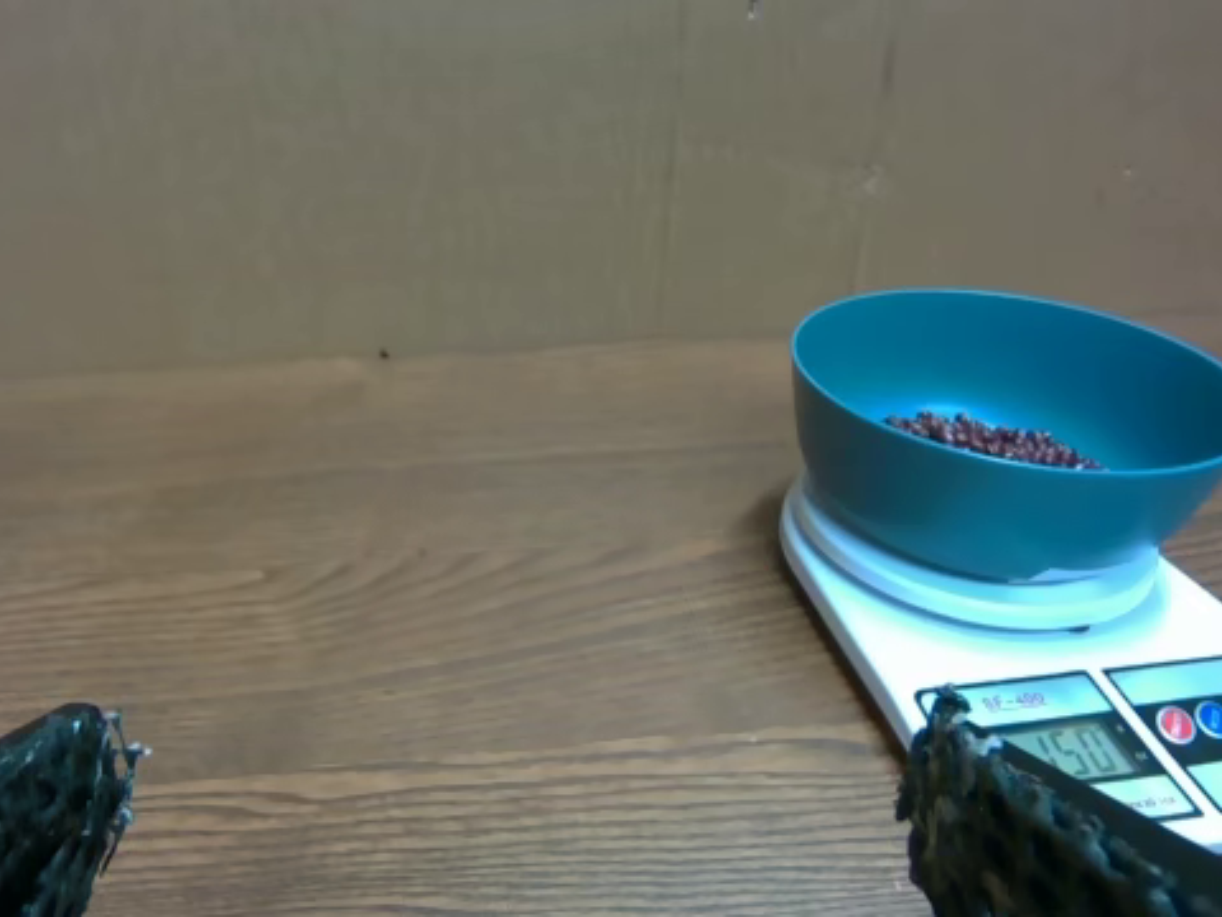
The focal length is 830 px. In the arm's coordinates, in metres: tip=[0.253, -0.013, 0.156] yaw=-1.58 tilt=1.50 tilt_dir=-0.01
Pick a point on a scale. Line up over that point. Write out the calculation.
Scale: pixel (1131, 742)
Going straight down, the gripper lands: below the picture
Error right in the picture ≈ 0.202 m
Error up in the picture ≈ 0.124 m
Picture right, in the arm's axes = (cos(yaw), sin(yaw)) = (cos(-1.58), sin(-1.58)) = (-0.009, -1.000)
Picture up, in the arm's axes = (-sin(yaw), cos(yaw)) = (1.000, -0.009)
Move = error right × picture right + error up × picture up = 0.202 × (-0.009, -1.000) + 0.124 × (1.000, -0.009) = (0.122, -0.203) m
Goal = tip + move = (0.253, -0.013) + (0.122, -0.203) = (0.375, -0.216) m
Length of the move = √(0.122² + (-0.203)²) = 0.237 m
Already lined up (within 0.02 m)? 0.237 ≥ 0.02, so no
